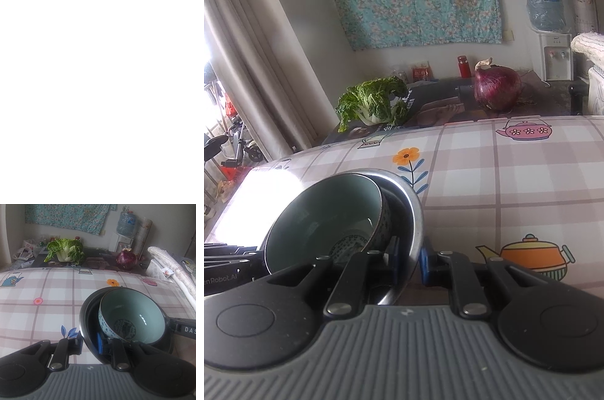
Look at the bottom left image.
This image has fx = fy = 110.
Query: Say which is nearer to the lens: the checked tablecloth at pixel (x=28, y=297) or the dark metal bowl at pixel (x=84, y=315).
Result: The dark metal bowl
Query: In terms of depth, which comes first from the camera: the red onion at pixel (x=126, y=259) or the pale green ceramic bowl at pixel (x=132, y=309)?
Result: The pale green ceramic bowl
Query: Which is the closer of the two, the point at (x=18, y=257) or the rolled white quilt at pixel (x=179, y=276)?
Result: The rolled white quilt at pixel (x=179, y=276)
